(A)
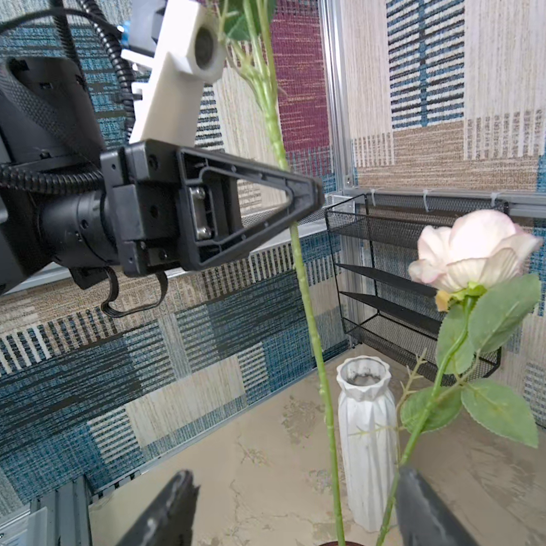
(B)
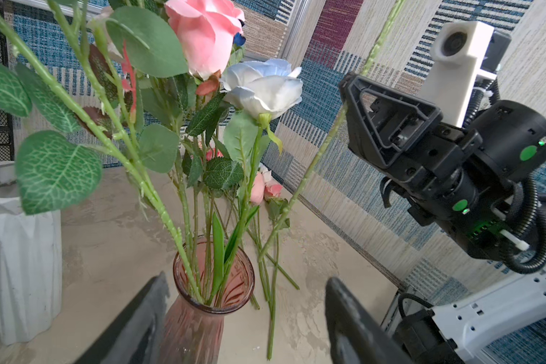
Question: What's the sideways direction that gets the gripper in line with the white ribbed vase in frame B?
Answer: left

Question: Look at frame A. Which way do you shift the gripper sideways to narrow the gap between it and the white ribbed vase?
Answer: right

